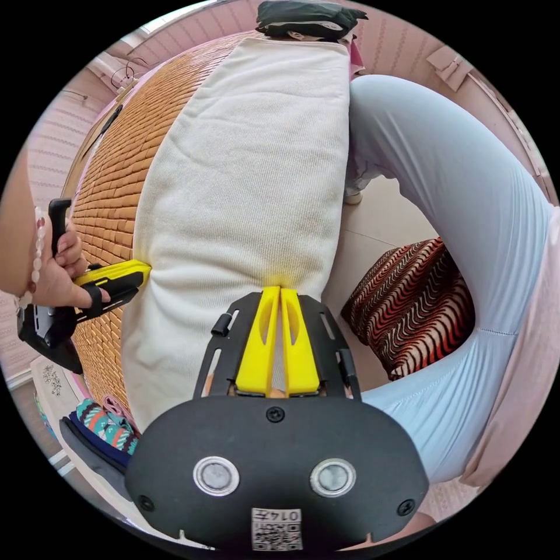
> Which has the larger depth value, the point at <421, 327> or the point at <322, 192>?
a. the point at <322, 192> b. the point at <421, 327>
b
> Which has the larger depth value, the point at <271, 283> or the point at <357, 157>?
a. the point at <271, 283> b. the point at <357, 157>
b
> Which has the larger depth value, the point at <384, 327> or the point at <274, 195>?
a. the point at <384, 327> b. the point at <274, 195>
a
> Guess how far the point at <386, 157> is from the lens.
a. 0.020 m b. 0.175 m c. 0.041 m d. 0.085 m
b
